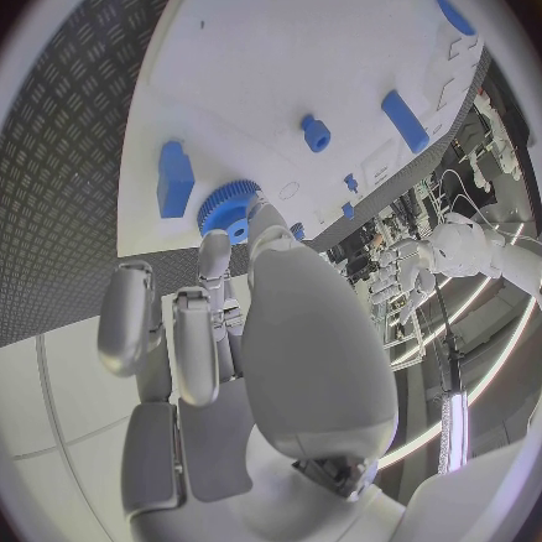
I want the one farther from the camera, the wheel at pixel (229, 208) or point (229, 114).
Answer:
the wheel at pixel (229, 208)
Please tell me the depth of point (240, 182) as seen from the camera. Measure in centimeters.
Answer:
around 11.6 cm
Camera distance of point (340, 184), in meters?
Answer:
around 0.214 m
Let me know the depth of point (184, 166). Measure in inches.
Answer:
around 2.5 in
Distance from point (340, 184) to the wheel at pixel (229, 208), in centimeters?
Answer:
around 17.2 cm
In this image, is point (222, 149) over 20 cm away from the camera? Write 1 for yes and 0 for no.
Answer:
0
